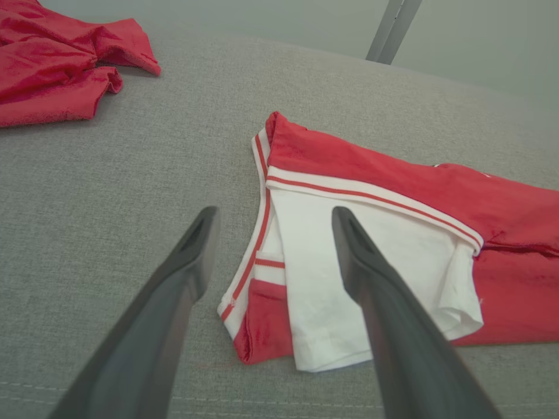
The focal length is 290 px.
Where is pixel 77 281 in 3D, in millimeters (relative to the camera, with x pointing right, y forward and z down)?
(-120, 161, 43)

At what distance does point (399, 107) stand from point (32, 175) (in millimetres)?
368

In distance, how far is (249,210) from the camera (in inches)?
8.24

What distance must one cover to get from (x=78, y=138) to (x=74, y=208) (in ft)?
0.23

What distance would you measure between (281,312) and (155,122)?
190 millimetres

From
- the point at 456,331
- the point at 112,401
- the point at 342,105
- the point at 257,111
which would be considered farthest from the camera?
the point at 342,105

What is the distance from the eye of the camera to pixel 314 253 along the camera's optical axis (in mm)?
183

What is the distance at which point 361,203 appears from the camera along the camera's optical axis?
209 millimetres

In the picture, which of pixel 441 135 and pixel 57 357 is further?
pixel 441 135

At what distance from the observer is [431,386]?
5.5 centimetres

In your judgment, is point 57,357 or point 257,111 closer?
point 57,357

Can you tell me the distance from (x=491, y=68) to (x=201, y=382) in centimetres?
99.4

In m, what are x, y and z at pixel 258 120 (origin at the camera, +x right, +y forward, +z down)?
(-0.020, 0.270, -0.086)

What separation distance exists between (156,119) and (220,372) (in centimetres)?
20.6

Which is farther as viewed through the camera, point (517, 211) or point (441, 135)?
point (441, 135)

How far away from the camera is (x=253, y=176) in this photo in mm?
228

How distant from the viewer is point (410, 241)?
19.8 cm

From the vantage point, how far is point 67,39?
237 millimetres

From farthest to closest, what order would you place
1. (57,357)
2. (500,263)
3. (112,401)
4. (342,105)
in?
(342,105) → (500,263) → (57,357) → (112,401)

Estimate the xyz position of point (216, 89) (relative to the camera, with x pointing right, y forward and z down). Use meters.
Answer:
(-0.066, 0.289, -0.126)

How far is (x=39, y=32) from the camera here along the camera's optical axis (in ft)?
0.77

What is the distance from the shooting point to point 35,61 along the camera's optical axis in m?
0.22

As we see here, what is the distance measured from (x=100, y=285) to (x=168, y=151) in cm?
11.3
